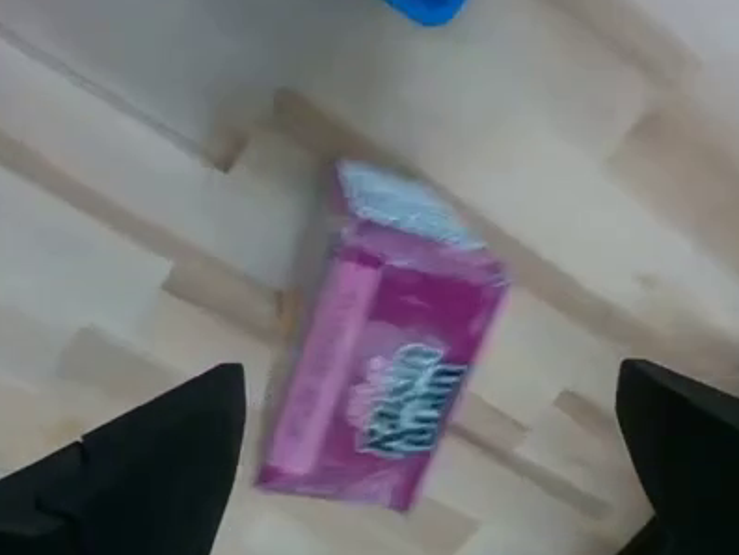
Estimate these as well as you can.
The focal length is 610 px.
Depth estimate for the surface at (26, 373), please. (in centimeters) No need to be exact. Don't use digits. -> twenty-seven centimetres
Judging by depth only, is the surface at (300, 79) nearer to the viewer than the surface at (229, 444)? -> no
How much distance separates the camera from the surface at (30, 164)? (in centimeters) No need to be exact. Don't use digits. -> twenty-four centimetres
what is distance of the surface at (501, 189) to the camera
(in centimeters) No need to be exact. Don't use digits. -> twenty-five centimetres
